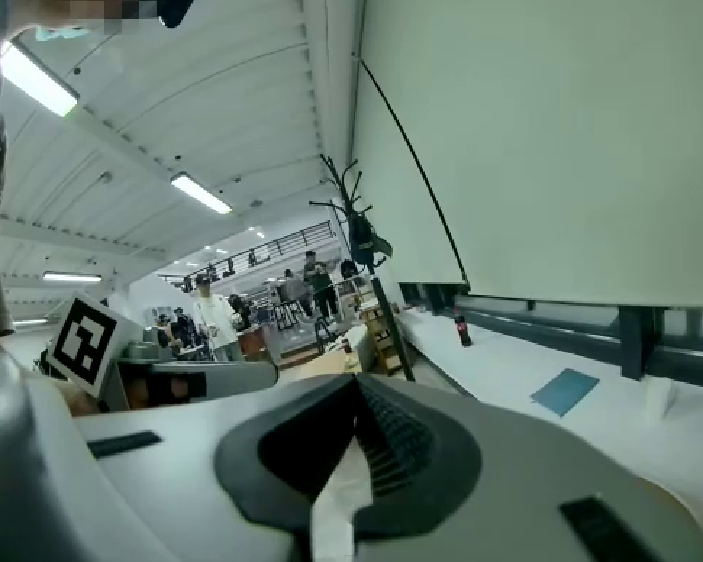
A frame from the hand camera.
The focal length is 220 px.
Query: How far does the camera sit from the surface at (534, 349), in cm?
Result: 84
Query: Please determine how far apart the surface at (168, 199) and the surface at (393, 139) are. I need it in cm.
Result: 303
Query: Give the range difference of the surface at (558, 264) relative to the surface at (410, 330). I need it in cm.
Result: -163
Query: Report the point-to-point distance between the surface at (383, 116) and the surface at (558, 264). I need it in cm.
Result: 148
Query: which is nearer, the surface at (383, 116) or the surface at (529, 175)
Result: surface at (529, 175)
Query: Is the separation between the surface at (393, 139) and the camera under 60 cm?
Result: no
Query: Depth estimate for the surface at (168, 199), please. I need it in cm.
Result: 243
